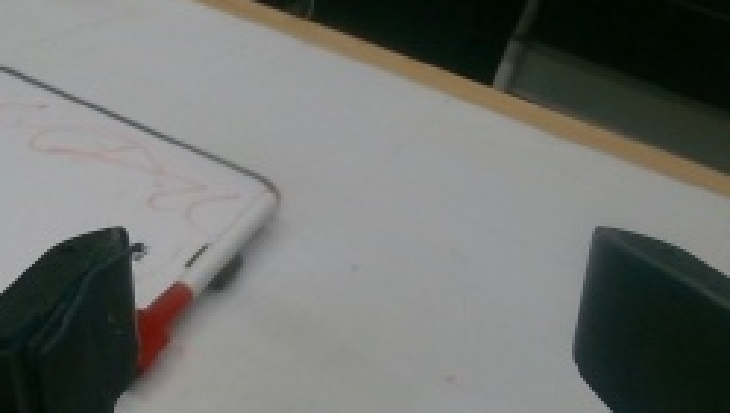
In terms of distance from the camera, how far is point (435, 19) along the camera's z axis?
1.851m

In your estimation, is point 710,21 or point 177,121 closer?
point 177,121

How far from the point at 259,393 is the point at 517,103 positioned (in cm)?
39.3

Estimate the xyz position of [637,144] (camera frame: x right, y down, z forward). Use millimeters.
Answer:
(206, -46, 510)

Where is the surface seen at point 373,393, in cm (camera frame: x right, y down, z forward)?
(0.3, 6.8, 22.7)

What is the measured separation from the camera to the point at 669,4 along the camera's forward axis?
1545 mm

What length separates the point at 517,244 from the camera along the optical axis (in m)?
0.331

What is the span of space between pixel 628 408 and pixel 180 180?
0.829 feet

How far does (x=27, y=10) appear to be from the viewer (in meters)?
0.441

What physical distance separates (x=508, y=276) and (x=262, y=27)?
310mm

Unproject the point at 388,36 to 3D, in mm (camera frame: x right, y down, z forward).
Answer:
(64, -506, 1958)

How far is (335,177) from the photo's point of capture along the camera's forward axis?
34.5 cm

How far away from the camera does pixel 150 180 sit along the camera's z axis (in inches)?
11.72

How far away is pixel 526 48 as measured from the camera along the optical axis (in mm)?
1717

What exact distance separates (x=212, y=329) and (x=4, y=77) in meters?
0.224

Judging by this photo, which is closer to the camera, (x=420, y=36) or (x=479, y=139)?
(x=479, y=139)

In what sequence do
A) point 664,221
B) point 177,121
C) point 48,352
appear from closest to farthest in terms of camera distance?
point 48,352 < point 177,121 < point 664,221

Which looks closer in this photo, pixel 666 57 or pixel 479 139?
pixel 479 139

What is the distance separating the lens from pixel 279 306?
25.3 centimetres

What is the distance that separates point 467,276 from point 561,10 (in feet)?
4.934

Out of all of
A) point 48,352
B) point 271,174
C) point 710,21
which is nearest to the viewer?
point 48,352

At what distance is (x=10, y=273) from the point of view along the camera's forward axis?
0.227 metres
